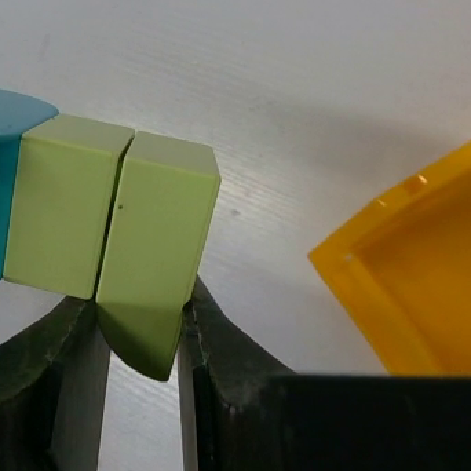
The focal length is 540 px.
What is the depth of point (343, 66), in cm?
32.0
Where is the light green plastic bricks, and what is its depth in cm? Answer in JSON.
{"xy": [117, 225], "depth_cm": 11.9}
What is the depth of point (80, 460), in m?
0.107
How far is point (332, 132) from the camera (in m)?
0.318
